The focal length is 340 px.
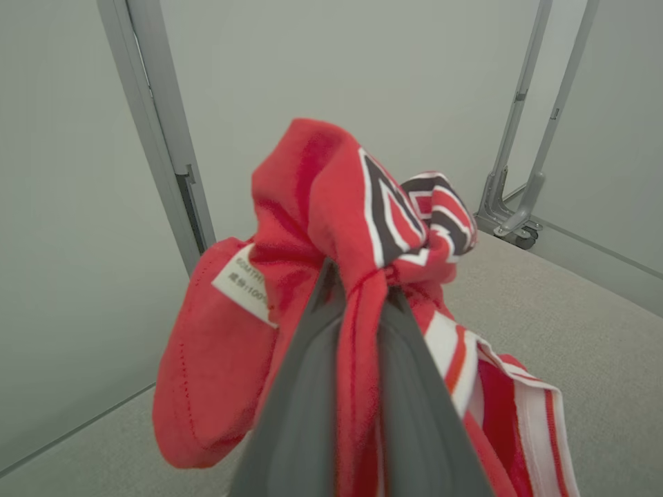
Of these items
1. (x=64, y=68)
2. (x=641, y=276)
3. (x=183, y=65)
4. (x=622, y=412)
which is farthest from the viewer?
(x=641, y=276)

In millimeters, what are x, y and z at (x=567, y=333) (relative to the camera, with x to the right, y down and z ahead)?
(313, 114, 422)

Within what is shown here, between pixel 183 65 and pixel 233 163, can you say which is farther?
pixel 233 163

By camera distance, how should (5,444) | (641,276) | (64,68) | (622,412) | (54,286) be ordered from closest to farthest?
(622,412) < (64,68) < (54,286) < (5,444) < (641,276)

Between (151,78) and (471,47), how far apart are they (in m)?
0.684

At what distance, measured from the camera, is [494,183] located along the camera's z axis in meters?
1.058

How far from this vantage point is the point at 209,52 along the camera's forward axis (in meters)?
0.481

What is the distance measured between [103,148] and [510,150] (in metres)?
1.025

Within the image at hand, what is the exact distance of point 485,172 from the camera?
1057 mm

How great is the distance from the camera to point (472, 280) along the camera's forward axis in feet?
1.671

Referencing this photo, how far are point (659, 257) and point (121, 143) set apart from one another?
1125 mm

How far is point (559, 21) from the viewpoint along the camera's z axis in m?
0.779

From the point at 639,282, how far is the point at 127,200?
1.129 m

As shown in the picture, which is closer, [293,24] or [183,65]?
[183,65]

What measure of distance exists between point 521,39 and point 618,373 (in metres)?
0.865

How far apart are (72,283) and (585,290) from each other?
776mm

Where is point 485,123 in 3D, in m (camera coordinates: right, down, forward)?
(0.442, -0.362, 0.927)

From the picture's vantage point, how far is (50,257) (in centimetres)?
49.6

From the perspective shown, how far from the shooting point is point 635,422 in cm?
33.1

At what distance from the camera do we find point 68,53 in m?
0.400

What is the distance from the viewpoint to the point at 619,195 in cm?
76.7

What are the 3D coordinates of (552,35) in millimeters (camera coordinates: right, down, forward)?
(579, -561, 806)

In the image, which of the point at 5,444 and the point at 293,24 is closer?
the point at 293,24
